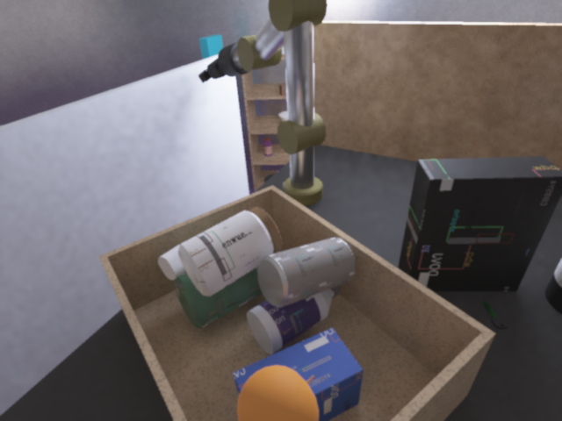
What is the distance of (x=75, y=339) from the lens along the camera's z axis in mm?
826

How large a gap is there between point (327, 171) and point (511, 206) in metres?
0.495

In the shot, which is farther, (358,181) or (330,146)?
(330,146)

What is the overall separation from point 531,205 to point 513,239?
0.059 meters

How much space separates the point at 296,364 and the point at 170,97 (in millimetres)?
746

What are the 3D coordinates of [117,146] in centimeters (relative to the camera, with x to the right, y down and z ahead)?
(-36.9, -14.6, 80.0)

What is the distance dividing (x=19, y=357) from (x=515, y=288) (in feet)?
3.054

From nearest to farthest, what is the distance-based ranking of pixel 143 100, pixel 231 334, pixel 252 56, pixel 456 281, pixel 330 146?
pixel 231 334, pixel 456 281, pixel 252 56, pixel 143 100, pixel 330 146

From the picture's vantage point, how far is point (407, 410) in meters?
0.307

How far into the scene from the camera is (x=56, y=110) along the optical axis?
0.674m

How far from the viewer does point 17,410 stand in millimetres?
445

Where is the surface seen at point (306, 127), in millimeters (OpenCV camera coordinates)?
(52, -165, 706)

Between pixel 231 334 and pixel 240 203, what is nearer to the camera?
pixel 231 334

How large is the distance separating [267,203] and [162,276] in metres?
0.215

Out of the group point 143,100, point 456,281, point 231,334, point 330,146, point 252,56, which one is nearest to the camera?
point 231,334

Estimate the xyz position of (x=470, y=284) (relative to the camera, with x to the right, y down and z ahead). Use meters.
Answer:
(0.297, 0.116, 0.557)

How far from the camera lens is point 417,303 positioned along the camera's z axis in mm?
431

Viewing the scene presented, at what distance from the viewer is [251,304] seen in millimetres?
563

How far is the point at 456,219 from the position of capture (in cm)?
48.9

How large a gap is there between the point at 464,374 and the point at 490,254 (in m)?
0.224

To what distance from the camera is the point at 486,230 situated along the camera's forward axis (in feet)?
1.629

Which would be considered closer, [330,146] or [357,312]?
[357,312]

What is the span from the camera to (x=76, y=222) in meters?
0.759
